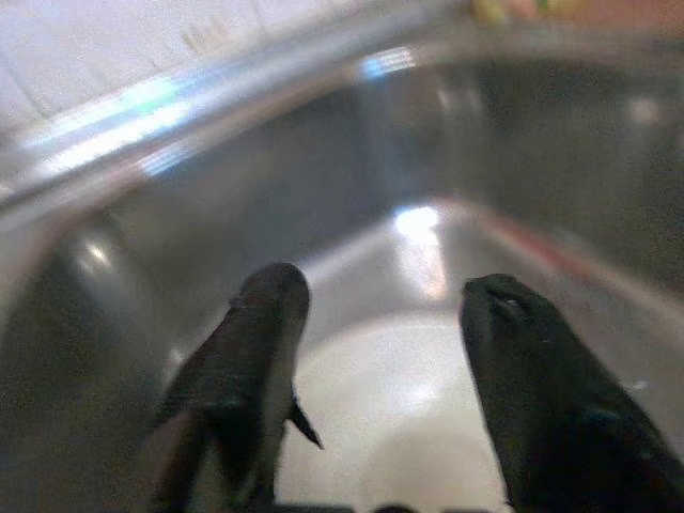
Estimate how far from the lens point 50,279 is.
The scene depth at point 50,279 is 9.1 inches.
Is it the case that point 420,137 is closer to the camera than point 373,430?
No
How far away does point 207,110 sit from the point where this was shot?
From the viewpoint of this photo, point 207,110 is 12.7 inches away.
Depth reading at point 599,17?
Point 599,17 sits 11.9 inches from the camera.
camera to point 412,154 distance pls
The range from the camera to point 412,154 is 13.7 inches.
